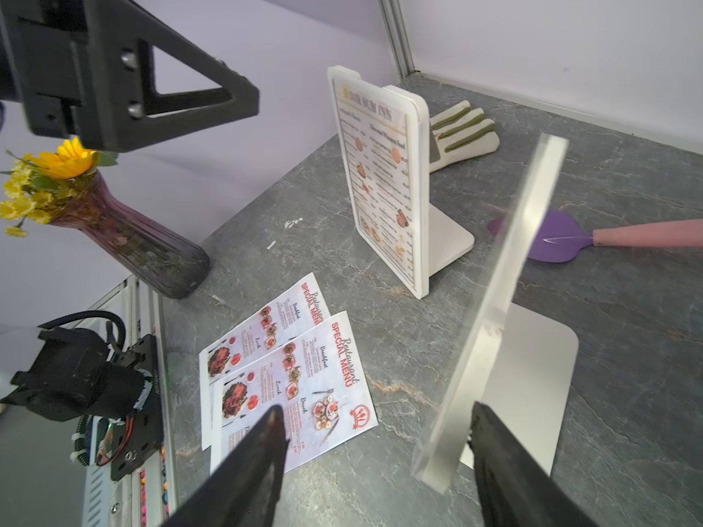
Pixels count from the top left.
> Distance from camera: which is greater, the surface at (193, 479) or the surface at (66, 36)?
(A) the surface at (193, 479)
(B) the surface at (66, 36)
(A)
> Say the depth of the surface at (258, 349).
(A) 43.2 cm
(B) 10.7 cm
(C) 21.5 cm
(A)
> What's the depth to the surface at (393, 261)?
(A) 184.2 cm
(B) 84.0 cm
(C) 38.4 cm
(C)
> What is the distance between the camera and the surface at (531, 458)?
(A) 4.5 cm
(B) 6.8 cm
(B)
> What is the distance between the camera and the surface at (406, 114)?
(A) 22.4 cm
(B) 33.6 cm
(A)
